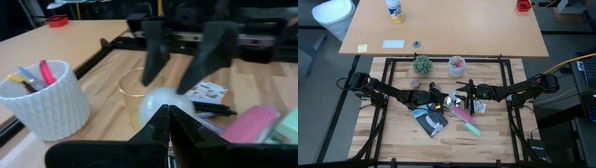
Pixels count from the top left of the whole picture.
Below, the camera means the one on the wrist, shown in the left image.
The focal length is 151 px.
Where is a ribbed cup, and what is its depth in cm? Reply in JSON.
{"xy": [44, 107], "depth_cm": 24.2}
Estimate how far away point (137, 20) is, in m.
0.197
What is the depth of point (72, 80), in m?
0.278
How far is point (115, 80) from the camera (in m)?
0.441
